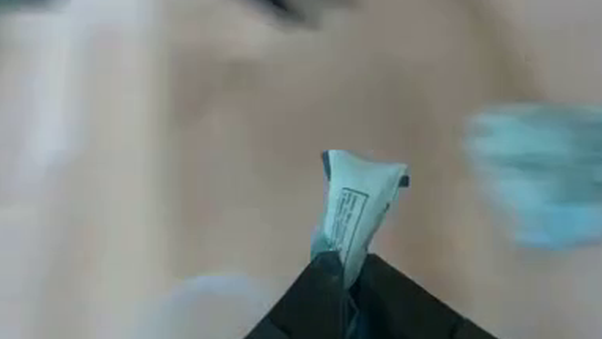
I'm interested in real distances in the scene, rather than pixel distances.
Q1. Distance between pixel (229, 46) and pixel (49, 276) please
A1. 6.4 in

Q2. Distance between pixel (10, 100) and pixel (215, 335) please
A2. 10.6 in

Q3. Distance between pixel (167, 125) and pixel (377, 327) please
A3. 8.8 in

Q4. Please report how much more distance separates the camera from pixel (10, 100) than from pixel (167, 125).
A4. 3.7 in

